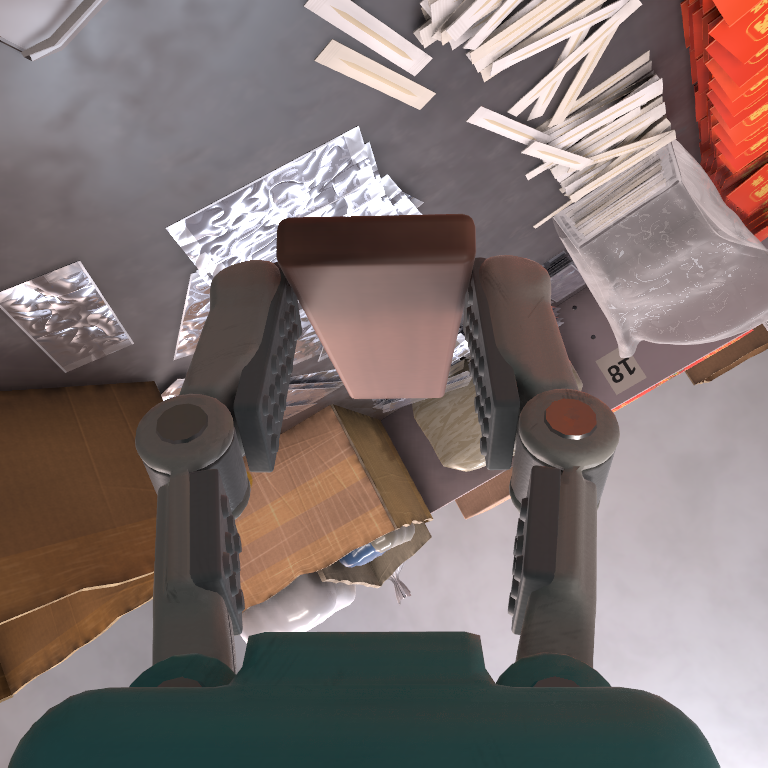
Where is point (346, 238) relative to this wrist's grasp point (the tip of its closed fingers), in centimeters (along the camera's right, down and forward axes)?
(-0.5, -1.3, -1.2)

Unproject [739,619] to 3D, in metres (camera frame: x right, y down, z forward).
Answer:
(1.025, 0.679, 2.099)

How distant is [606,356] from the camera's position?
920 millimetres

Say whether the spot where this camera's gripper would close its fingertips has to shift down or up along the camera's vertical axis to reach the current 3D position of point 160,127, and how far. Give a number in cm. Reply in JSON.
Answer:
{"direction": "up", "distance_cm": 10.0}

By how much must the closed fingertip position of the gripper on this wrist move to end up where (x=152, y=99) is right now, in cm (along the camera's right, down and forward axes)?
(-9.2, -10.5, 17.1)

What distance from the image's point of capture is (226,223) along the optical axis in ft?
1.274

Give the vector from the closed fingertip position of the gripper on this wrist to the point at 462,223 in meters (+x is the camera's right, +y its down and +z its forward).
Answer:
(0.012, -0.016, -0.013)

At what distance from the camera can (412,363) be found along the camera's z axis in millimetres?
176

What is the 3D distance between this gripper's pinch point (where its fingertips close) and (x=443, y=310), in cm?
1.7

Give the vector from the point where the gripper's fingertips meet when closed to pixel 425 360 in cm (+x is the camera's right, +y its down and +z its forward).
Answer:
(1.0, 0.3, 5.3)

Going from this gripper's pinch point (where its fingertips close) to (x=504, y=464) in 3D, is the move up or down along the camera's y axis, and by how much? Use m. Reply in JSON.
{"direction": "down", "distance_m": 0.020}

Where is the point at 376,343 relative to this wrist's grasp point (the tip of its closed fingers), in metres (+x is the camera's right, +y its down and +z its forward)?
(-0.001, -0.001, 0.036)

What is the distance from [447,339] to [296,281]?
0.047 m

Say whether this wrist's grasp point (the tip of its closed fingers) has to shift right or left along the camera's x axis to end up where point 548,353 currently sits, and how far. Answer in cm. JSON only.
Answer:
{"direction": "right", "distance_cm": 2.4}

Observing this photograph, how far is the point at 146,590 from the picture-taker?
54.7 centimetres

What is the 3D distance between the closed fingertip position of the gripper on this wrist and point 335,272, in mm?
14

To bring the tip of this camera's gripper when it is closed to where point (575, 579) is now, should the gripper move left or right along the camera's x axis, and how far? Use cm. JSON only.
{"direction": "right", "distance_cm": 2.2}

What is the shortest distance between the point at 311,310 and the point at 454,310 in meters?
0.026

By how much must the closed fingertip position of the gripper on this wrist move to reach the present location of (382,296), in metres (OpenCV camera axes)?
(0.000, -0.007, 0.003)

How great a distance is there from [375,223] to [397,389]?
0.107 meters
